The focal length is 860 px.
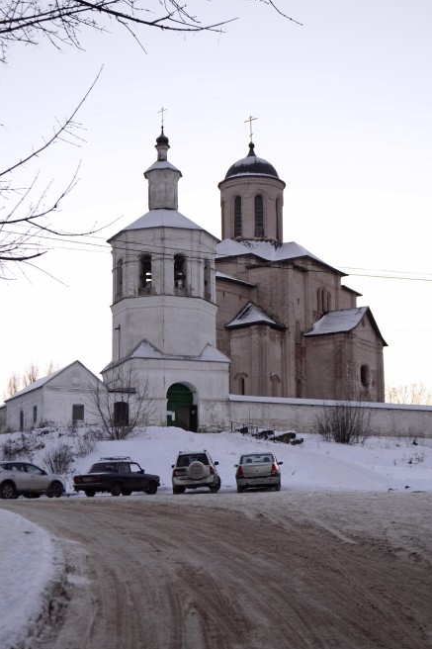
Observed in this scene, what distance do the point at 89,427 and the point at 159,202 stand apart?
1200 centimetres

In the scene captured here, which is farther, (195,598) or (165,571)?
(165,571)

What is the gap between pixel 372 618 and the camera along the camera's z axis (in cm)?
689

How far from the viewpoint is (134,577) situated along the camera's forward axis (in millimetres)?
8750

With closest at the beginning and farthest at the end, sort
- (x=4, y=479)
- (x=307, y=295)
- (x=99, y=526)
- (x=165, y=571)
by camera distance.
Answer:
(x=165, y=571) < (x=99, y=526) < (x=4, y=479) < (x=307, y=295)

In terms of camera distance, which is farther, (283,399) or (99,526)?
(283,399)

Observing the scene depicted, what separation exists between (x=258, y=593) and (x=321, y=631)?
59.3 inches

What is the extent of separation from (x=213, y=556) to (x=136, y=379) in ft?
96.2

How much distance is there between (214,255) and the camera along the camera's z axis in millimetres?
42716

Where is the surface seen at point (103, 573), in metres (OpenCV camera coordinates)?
(-1.18, 2.60, 9.01)

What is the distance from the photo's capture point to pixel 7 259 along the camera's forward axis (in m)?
6.45

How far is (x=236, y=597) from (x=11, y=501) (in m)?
14.8

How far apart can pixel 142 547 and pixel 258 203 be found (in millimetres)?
47145

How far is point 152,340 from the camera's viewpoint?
131 feet

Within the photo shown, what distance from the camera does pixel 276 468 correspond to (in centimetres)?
2471

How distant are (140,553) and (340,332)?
135ft

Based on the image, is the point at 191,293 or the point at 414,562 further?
the point at 191,293

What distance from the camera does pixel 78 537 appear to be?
11904mm

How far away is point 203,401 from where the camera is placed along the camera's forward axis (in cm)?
3988

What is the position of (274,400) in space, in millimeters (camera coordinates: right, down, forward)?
(2838, 3678, 41928)

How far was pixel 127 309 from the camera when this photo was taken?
134ft

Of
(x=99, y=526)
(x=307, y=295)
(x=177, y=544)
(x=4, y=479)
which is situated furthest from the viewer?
(x=307, y=295)

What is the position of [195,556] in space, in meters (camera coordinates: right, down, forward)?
(-0.24, 2.71, 10.09)
